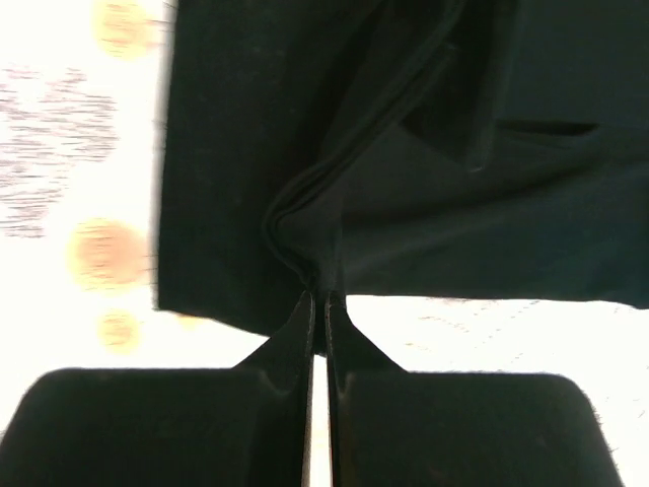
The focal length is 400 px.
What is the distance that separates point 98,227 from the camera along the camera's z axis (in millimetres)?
191

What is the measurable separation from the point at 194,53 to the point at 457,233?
0.546 ft

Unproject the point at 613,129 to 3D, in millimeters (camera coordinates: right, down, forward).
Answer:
(169, -70, 231)

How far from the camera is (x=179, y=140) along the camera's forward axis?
0.617 ft

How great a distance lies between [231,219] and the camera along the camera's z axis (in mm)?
200

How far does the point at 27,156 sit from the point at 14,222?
3.2cm

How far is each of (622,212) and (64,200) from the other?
0.320 metres

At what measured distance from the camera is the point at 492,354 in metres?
0.268

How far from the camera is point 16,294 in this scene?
191 millimetres

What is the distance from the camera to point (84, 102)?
0.175 m

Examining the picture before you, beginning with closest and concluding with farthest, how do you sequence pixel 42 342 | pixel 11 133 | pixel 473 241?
1. pixel 11 133
2. pixel 42 342
3. pixel 473 241

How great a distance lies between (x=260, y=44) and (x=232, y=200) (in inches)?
2.90

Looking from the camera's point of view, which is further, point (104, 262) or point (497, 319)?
point (497, 319)

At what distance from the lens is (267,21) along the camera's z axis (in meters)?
0.180

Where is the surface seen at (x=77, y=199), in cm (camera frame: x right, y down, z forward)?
(-11.6, -2.3, 18.6)

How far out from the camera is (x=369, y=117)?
176 millimetres

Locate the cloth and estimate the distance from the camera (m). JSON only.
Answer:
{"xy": [406, 183], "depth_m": 0.214}

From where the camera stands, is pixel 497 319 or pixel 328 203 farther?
pixel 497 319
